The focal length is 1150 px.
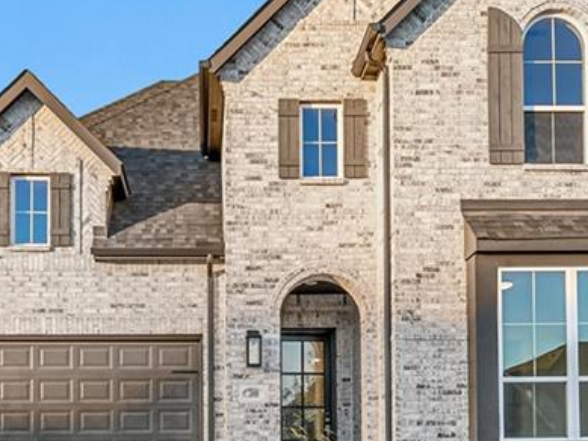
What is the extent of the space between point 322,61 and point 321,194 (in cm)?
188

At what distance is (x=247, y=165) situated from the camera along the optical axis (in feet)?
50.5

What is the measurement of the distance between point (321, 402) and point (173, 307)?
108 inches

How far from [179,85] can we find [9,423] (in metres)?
7.46

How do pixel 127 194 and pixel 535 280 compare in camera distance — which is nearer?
pixel 535 280

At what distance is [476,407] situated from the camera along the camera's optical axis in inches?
528

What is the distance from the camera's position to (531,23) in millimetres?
14618

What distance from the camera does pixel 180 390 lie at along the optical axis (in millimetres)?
16328

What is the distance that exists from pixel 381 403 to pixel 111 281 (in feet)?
14.6

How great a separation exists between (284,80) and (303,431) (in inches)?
204

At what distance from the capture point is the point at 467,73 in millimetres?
14457

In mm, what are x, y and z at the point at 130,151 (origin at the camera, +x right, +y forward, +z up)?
(-2672, 18928, 1116)

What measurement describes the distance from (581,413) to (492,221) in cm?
250

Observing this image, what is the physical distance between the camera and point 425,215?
14.2 meters

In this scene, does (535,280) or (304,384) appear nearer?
(535,280)

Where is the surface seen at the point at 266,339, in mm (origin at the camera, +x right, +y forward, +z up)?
(-357, 15029, -1557)

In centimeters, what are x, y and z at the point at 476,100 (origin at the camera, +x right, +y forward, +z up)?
(226, 1444, 147)

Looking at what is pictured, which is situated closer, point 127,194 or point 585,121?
point 585,121

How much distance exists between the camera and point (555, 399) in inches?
531

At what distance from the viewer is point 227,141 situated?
15.5 meters

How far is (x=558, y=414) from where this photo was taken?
13.5 meters
